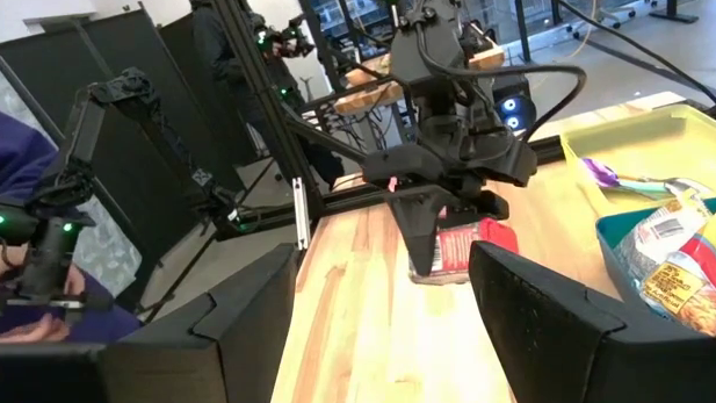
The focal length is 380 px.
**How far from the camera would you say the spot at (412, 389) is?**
approx. 41.7 centimetres

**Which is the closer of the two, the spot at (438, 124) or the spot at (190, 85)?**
the spot at (438, 124)

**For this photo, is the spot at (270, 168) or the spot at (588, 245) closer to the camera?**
the spot at (588, 245)

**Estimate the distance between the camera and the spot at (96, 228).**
approx. 239.8 centimetres

